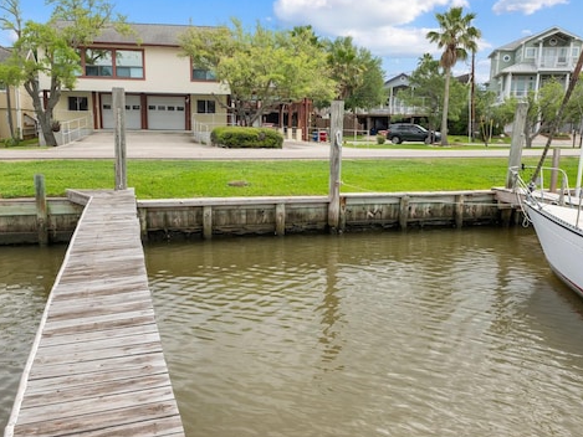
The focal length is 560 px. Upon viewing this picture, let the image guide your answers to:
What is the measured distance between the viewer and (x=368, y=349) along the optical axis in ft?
24.8

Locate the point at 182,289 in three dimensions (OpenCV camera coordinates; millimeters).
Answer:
(-1942, 1270, 10003)

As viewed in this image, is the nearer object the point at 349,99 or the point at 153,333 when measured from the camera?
the point at 153,333

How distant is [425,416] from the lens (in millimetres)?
5897

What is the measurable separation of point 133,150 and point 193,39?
38.3 feet

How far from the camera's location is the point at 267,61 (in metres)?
30.9

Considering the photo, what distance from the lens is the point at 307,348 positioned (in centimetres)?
757

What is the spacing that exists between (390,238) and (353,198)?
147cm

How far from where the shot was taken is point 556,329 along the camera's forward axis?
8.65 m

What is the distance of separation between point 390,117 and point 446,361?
56089 millimetres

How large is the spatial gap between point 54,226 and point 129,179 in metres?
3.13

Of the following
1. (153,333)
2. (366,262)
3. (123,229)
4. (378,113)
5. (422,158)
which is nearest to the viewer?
(153,333)

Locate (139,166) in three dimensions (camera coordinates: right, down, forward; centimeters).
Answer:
(-486, -165, 1809)

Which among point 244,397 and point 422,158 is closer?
point 244,397

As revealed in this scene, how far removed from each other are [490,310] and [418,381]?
10.3 feet

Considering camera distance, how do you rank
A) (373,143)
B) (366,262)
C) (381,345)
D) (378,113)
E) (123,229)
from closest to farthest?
(381,345) → (123,229) → (366,262) → (373,143) → (378,113)

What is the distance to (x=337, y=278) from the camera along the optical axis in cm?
1091

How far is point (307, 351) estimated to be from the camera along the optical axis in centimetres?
745

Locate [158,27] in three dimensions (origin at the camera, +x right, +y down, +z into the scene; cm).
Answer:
(-923, -1324, 3918)

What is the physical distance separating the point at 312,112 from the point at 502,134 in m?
17.4

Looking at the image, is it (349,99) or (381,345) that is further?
(349,99)

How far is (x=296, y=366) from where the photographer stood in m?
7.02

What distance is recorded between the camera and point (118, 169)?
45.5ft
